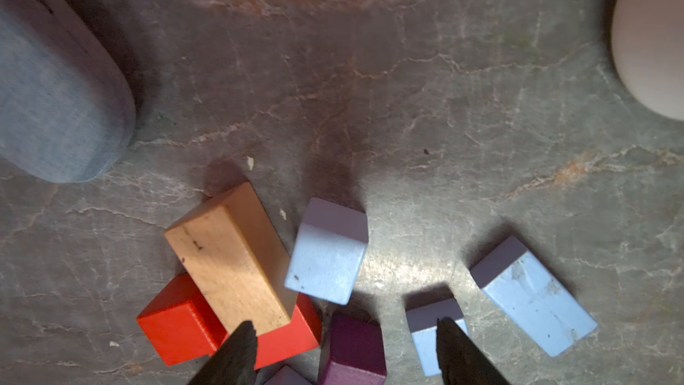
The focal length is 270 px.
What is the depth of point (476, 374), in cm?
6.9
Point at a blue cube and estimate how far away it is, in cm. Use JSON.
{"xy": [326, 257], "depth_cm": 11.1}
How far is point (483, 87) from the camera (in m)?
0.119
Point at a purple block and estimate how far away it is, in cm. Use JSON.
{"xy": [352, 361], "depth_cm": 12.9}
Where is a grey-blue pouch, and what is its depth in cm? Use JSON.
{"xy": [32, 90], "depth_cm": 9.0}
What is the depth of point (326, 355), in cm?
13.6
